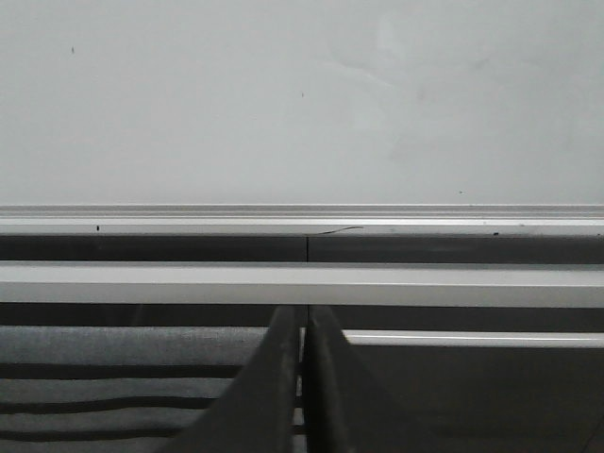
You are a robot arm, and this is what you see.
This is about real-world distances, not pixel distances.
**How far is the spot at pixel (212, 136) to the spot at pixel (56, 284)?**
Around 14.1 cm

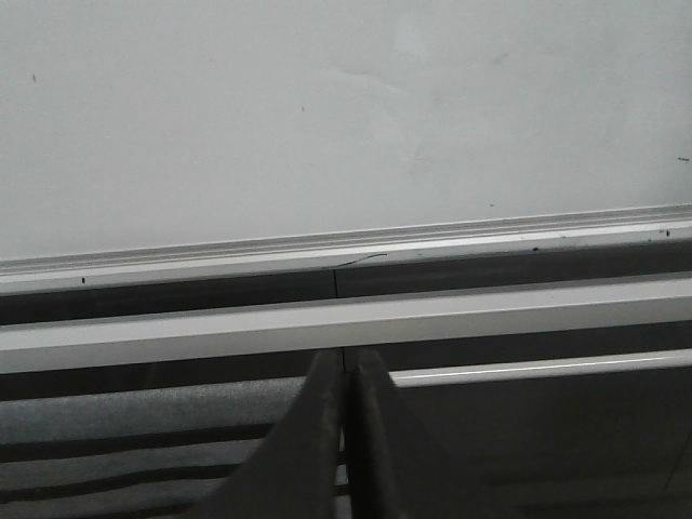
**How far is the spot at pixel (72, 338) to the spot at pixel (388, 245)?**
Around 17.4 cm

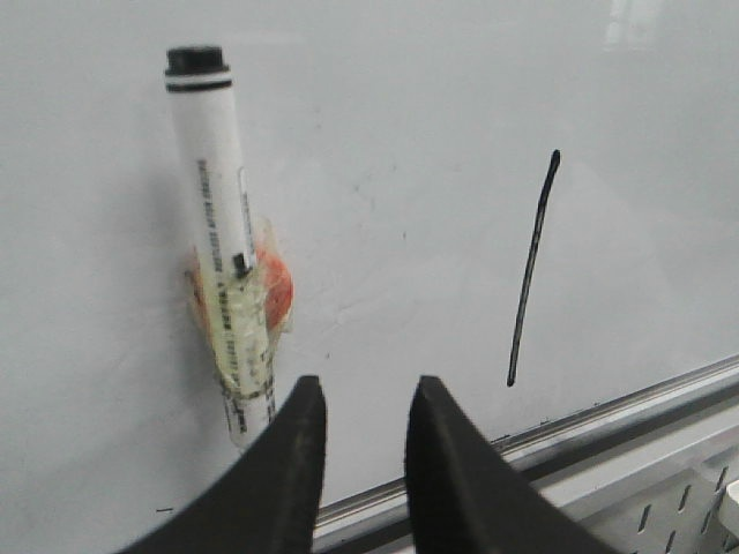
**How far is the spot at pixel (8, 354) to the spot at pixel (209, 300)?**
Around 5.7 cm

